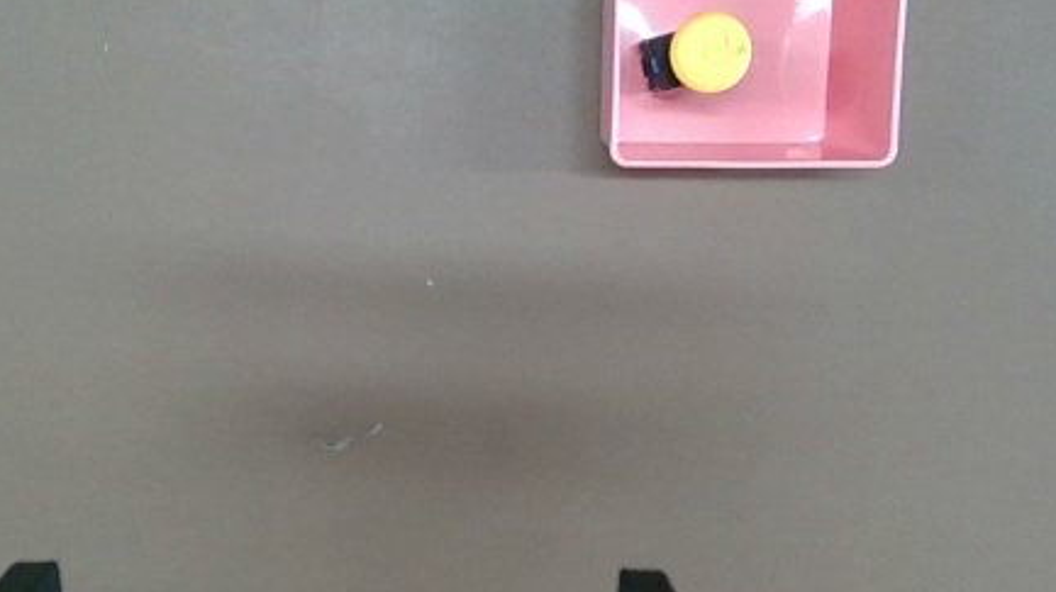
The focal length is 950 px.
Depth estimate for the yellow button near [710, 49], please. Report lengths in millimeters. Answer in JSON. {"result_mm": 452}
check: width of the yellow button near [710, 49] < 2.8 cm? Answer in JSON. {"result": false}
